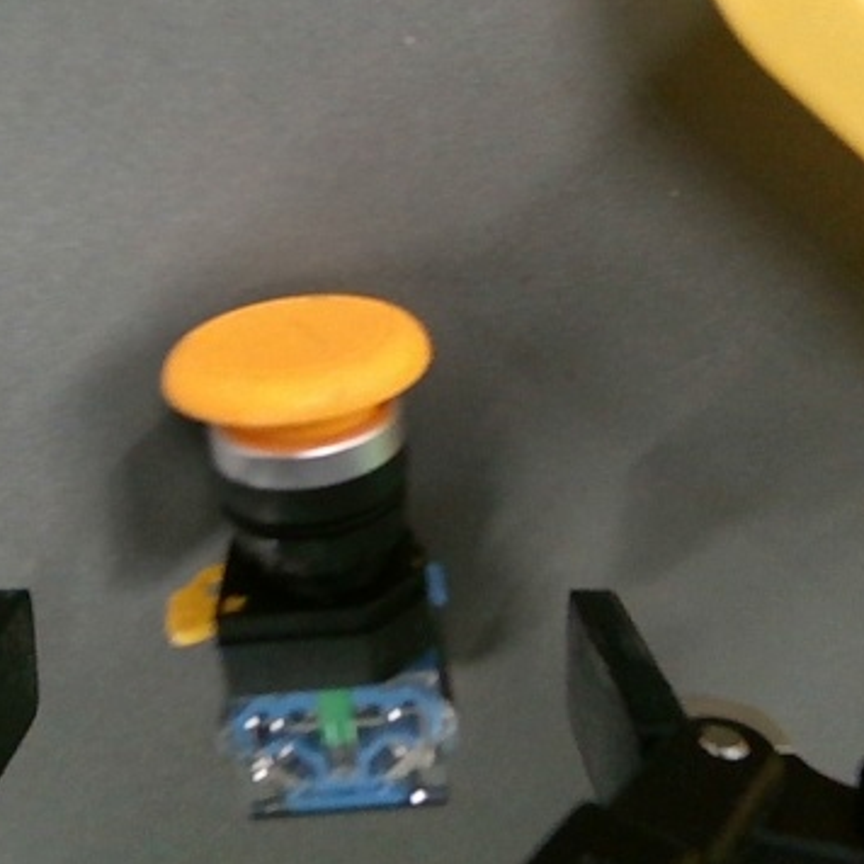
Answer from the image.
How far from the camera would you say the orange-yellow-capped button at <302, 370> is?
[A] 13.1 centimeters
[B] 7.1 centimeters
A
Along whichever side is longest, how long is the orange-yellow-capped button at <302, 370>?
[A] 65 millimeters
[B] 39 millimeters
B
